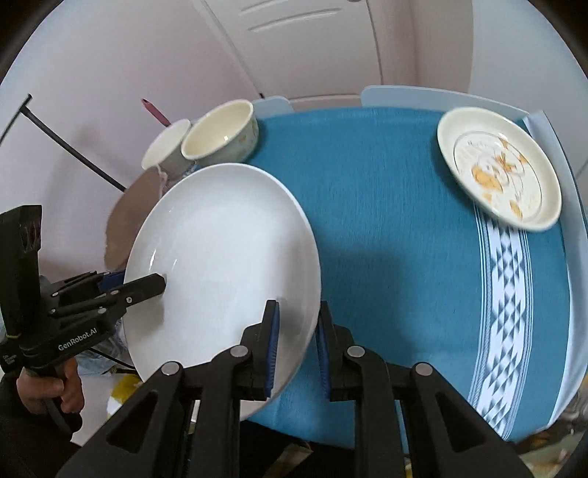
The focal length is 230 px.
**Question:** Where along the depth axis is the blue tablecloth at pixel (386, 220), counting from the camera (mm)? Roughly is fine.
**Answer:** 201

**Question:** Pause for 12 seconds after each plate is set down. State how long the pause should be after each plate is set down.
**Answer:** The pause should be 12 seconds.

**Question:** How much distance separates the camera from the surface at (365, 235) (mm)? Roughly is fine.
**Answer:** 202

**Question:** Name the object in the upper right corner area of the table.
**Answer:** A cream plate with a floral design

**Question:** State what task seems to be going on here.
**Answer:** A large white plate is being held or moved over a table using a hand-held gripper.

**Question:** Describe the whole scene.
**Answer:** A table with a blue cloth and a patterned blue and white strip is seen from above, with a large white plate in front of black gripper parts. Another decorated plate lies on the right, and pale bowls or cups sit at the upper left. A person's hand grips a black device with a Manfrotto label at the left edge.

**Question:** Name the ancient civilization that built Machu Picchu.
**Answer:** The Inca

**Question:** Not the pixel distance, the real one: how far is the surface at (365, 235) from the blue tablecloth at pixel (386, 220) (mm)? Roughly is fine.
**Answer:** 26

